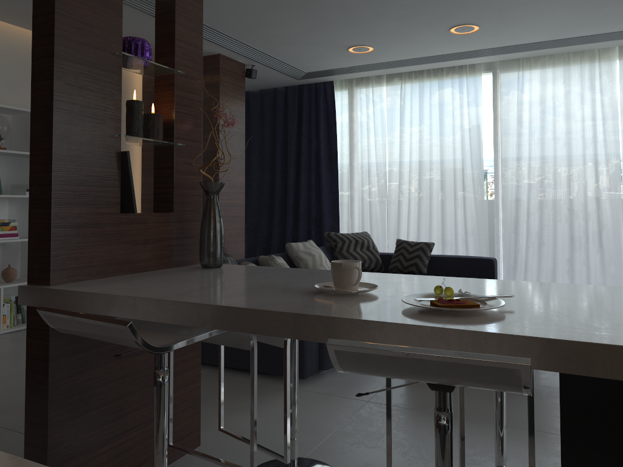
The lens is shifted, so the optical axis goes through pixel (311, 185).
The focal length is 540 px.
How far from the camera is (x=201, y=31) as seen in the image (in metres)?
2.32

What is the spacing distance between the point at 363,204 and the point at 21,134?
12.1 ft

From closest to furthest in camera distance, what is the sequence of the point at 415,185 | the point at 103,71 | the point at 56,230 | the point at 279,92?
the point at 56,230 → the point at 103,71 → the point at 415,185 → the point at 279,92

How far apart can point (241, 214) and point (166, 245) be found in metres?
3.61

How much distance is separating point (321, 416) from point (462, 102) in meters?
4.25

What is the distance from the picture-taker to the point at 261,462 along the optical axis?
2106mm

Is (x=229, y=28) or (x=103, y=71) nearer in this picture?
(x=103, y=71)

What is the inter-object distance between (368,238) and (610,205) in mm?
2374

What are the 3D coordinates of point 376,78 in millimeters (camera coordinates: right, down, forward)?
(786, -1291, 6454)

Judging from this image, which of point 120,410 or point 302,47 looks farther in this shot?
point 302,47

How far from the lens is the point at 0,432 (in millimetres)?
2390

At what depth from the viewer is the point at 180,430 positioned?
215cm

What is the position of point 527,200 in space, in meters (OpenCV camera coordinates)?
(2.25, 0.16, 5.58)

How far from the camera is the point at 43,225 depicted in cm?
166

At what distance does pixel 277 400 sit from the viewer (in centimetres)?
278

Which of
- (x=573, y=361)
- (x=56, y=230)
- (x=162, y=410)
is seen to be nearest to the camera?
(x=573, y=361)

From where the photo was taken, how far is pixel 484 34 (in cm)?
484

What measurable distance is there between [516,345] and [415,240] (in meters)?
5.26

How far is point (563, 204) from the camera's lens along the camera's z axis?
5474 mm

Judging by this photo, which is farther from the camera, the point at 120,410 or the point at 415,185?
the point at 415,185

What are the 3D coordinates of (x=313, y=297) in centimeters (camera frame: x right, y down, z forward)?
(1, 30, 142)

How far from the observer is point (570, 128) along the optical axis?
5393 mm

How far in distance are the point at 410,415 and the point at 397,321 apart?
170 cm
